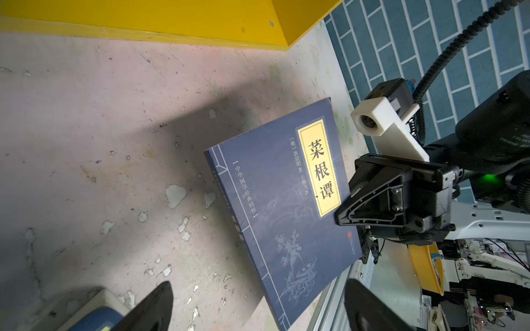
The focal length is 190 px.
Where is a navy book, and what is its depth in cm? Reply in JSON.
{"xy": [278, 170], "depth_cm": 16.5}
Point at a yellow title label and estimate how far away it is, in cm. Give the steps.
Location: (313, 138)
Endpoints: (310, 124), (331, 210)
Apparent size = √((331 - 310)² + (210 - 124)²) = 89 px
True size ≈ 8.8 cm
Depth = focal length × true size / apparent size = 190 × 8.8 / 89 = 18.8 cm
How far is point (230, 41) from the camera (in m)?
0.249
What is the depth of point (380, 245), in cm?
53.0
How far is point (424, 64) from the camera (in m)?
0.515
